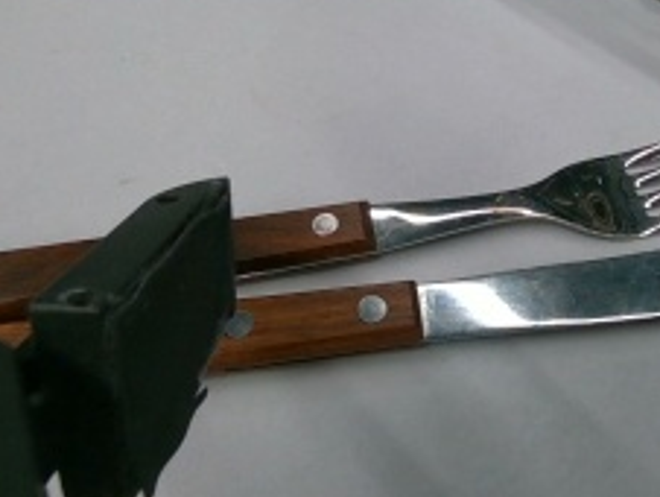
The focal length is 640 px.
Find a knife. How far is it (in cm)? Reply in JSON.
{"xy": [325, 323], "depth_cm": 12.8}
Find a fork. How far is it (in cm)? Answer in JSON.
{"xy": [632, 194], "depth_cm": 15.3}
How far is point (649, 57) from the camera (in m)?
0.186
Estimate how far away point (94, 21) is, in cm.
20.2
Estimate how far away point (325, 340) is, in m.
0.126
